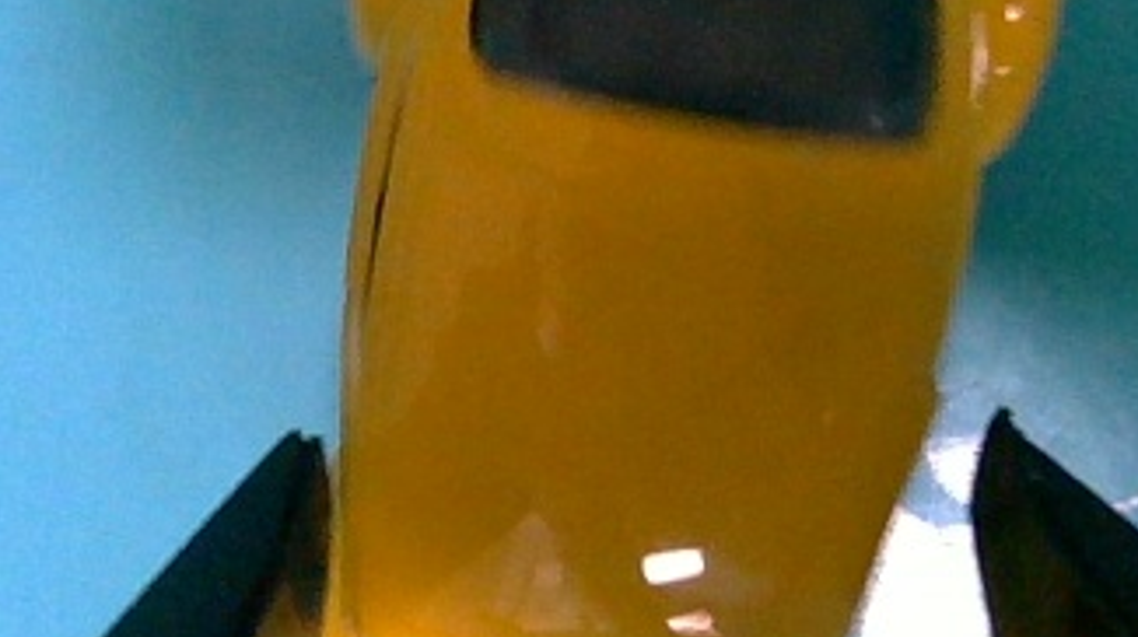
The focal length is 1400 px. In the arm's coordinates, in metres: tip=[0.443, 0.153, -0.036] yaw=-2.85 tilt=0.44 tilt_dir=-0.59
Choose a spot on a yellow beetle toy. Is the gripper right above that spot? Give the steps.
Yellow beetle toy: pixel (677, 309)
Where the gripper would land: (622, 443)
Error right in the image ≈ 0.006 m
Error up in the image ≈ 0.016 m
Image right, in the arm's axes = (cos(yaw), sin(yaw)) = (cos(-2.85), sin(-2.85)) = (-0.958, -0.287)
Image up, in the arm's axes = (-sin(yaw), cos(yaw)) = (0.287, -0.958)
Move = error right × image right + error up × image up = 0.006 × (-0.958, -0.287) + 0.016 × (0.287, -0.958) = (-0.001, -0.017) m
New position = tip + move = (0.443, 0.153) + (-0.001, -0.017) = (0.442, 0.136) m
Length of the move = √((-0.001)² + (-0.017)²) = 0.017 m
Lined up (within 0.02 m)? 0.017 < 0.02, so yes
